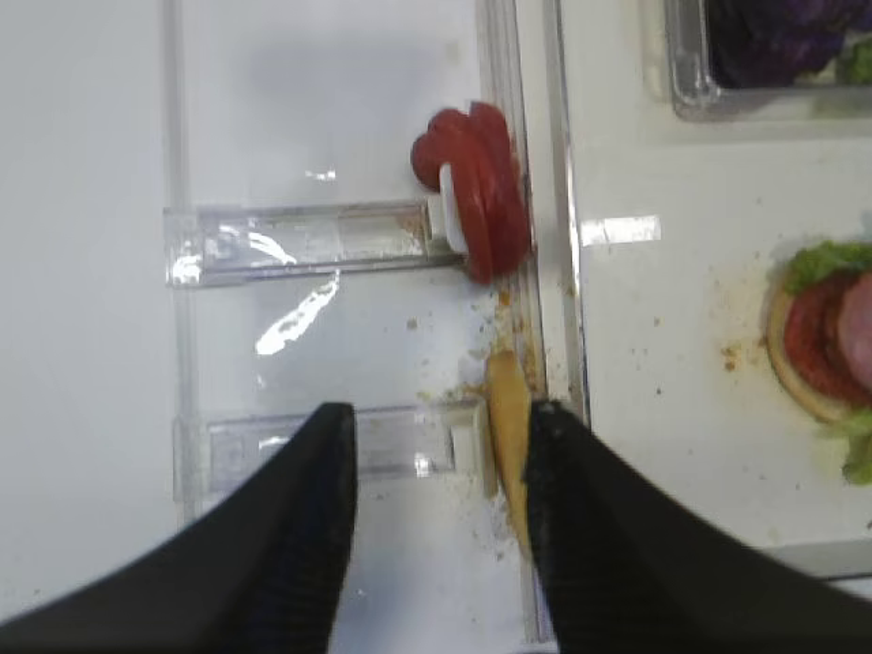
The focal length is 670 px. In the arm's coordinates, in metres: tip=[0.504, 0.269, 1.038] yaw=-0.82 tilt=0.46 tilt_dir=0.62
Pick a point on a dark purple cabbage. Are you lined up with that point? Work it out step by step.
Dark purple cabbage: pixel (767, 41)
Going straight down, the gripper lands at: (407, 387)
Offset right in the picture ≈ 0.175 m
Offset up in the picture ≈ 0.169 m
Picture right, in the arm's axes = (cos(yaw), sin(yaw)) = (cos(-0.82), sin(-0.82)) = (0.682, -0.731)
Picture up, in the arm's axes = (-sin(yaw), cos(yaw)) = (0.731, 0.682)
Move = offset right × picture right + offset up × picture up = 0.175 × (0.682, -0.731) + 0.169 × (0.731, 0.682) = (0.243, -0.013) m
Goal = tip + move = (0.504, 0.269) + (0.243, -0.013) = (0.747, 0.256) m
Distance to move = √(0.243² + (-0.013)²) = 0.243 m
Lined up (within 0.02 m)? 0.243 ≥ 0.02, so no
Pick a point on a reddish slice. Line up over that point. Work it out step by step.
Reddish slice: pixel (810, 348)
Going straight down, the gripper lands at: (407, 387)
Offset right in the picture ≈ 0.192 m
Offset up in the picture ≈ 0.019 m
Picture right, in the arm's axes = (cos(yaw), sin(yaw)) = (cos(-0.82), sin(-0.82)) = (0.682, -0.731)
Picture up, in the arm's axes = (-sin(yaw), cos(yaw)) = (0.731, 0.682)
Move = offset right × picture right + offset up × picture up = 0.192 × (0.682, -0.731) + 0.019 × (0.731, 0.682) = (0.145, -0.127) m
Goal = tip + move = (0.504, 0.269) + (0.145, -0.127) = (0.649, 0.142) m
Distance to move = √(0.145² + (-0.127)²) = 0.193 m
Lined up before the move (within 0.02 m)? 0.193 ≥ 0.02, so no
